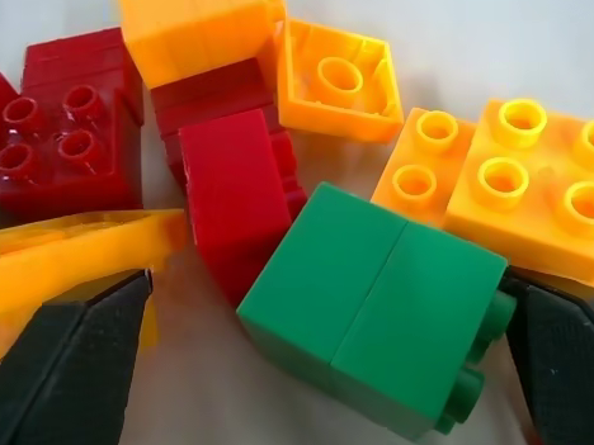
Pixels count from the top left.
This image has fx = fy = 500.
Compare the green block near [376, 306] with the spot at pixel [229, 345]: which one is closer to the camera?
The green block near [376, 306]

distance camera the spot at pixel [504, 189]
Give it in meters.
Approx. 0.100m

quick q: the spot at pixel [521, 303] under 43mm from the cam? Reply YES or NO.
NO

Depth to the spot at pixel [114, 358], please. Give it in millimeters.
Approx. 77mm

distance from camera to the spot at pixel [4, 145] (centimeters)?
Approx. 11.7cm

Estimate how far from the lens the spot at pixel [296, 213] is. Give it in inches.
Approx. 4.0in

